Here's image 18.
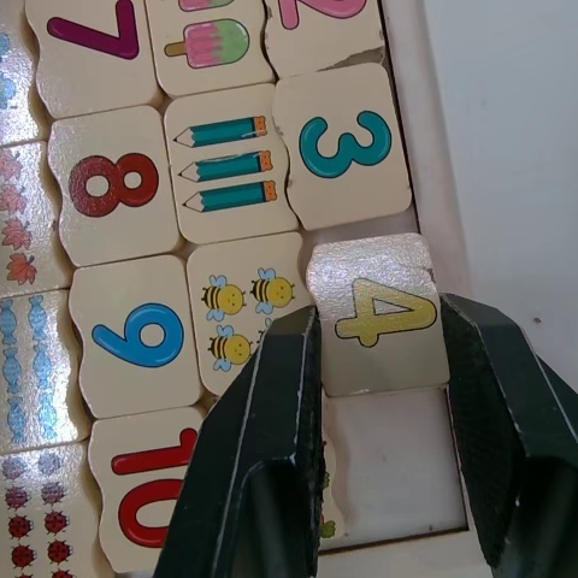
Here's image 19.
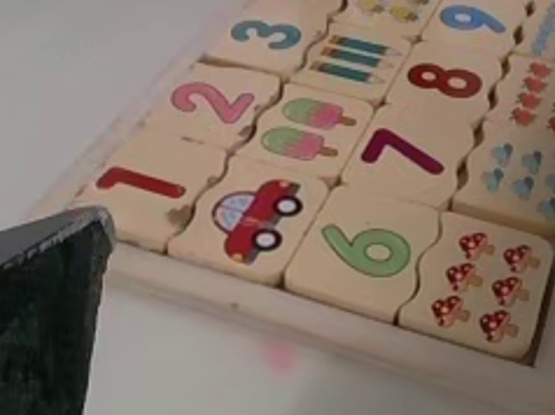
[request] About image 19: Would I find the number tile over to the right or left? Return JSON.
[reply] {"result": "right"}
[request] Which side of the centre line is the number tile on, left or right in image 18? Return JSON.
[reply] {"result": "left"}
